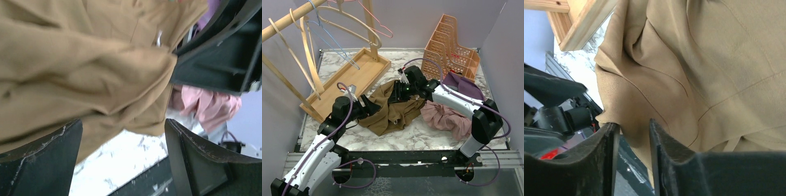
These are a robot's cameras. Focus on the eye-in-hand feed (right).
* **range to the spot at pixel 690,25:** 17.7 centimeters
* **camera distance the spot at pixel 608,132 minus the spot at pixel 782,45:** -4.0 centimeters
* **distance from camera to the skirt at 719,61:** 17.8 centimeters
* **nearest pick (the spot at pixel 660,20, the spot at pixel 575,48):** the spot at pixel 660,20
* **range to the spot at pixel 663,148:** 8.4 centimeters
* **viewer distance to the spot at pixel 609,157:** 9.3 centimeters
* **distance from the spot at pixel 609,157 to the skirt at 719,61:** 13.9 centimeters
